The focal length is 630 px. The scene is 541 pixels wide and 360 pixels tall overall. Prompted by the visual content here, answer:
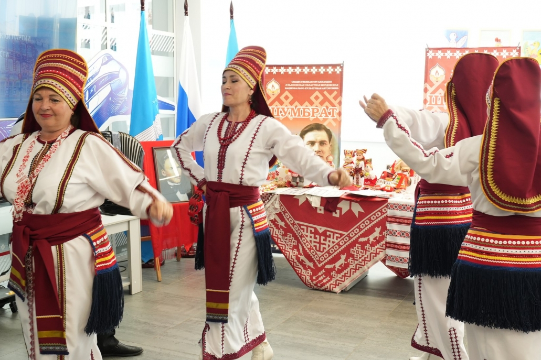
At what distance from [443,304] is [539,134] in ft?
3.72

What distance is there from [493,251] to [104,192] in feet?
4.86

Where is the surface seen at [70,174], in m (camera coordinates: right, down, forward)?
(-0.73, -0.02, 2.33)

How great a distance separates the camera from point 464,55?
275 centimetres

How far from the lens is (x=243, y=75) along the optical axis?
295cm

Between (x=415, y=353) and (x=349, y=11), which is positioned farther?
(x=349, y=11)

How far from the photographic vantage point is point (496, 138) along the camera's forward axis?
2.20 m

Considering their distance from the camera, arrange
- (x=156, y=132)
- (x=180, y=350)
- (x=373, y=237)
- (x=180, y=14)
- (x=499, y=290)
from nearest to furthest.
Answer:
(x=499, y=290) < (x=180, y=350) < (x=373, y=237) < (x=156, y=132) < (x=180, y=14)

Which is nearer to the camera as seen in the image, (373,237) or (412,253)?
(412,253)

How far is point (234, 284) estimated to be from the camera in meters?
2.96

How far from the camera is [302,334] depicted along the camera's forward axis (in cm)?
392

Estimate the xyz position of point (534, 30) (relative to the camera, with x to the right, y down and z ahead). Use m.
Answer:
(2.73, -1.54, 6.55)

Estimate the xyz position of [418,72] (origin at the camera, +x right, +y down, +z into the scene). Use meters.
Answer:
(1.71, -1.23, 7.29)

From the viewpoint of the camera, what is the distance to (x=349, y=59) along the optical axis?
770 cm

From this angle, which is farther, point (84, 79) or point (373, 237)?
point (373, 237)

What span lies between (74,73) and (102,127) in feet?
11.6

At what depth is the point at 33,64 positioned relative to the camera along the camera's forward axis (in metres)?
4.27

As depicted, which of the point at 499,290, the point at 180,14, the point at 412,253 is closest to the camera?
the point at 499,290

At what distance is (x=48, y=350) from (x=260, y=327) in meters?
1.14

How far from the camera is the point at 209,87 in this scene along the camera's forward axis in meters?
7.84

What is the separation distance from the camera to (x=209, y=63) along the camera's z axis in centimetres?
769

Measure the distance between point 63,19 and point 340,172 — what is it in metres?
2.65

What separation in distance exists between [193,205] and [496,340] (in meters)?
1.68
